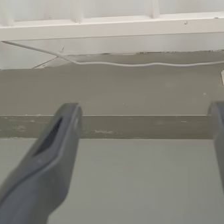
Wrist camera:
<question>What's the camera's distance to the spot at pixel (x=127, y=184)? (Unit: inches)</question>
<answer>I'd say 28.1 in.</answer>
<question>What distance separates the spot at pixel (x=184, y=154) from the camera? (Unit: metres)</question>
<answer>The spot at pixel (x=184, y=154) sits about 0.755 m away.</answer>
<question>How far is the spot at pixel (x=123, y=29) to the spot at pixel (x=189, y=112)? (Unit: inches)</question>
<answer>~10.1 in</answer>
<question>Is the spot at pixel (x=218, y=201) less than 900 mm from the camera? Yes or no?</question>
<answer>yes</answer>
